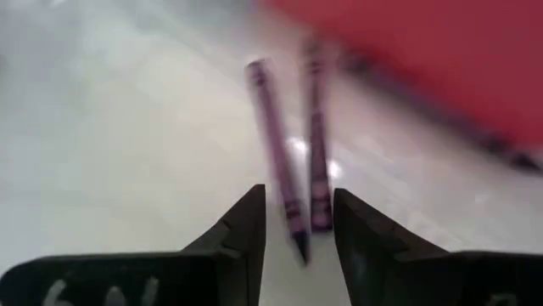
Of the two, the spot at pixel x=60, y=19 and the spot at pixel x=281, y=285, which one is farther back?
the spot at pixel x=60, y=19

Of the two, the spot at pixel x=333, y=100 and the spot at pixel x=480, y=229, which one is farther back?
the spot at pixel x=333, y=100

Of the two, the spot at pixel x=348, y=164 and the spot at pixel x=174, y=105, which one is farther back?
the spot at pixel x=174, y=105

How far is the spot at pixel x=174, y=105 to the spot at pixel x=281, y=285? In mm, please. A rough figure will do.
107 mm

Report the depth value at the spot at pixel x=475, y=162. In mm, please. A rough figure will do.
106 mm

